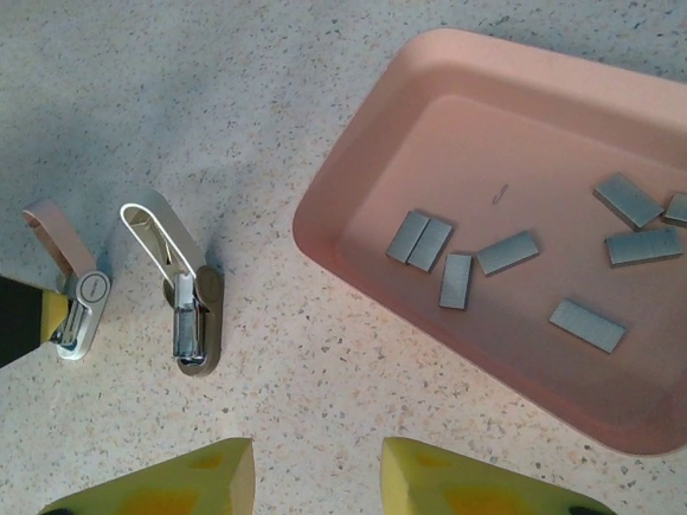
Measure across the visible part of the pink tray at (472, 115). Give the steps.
Actual span ≈ 13.6 cm
Opposite edges: (469, 359), (647, 76)
Span in the image = √((647 - 469)² + (359 - 76)²) = 334 px
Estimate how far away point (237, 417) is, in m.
0.266
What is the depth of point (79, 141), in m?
0.397
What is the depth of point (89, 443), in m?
0.309
